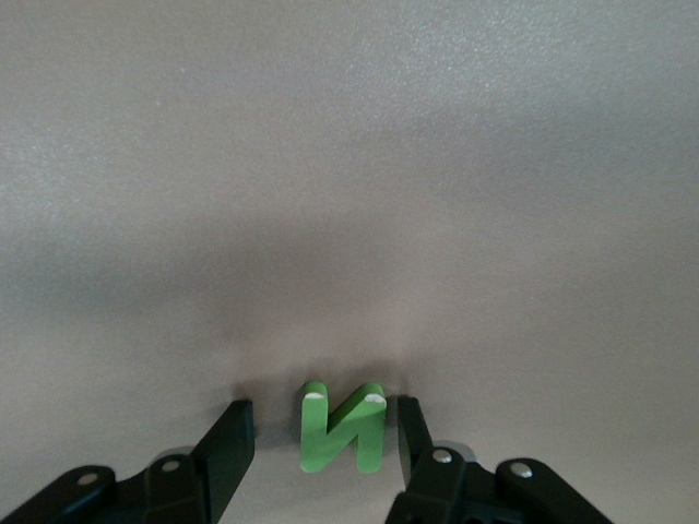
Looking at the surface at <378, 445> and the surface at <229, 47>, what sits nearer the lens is the surface at <229, 47>.
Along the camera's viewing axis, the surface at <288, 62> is 12.9 centimetres out.
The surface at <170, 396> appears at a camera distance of 15.2 centimetres.
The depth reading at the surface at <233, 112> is 13.1 centimetres.
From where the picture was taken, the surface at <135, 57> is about 12.6 centimetres away.
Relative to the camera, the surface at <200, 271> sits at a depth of 14.2 centimetres.
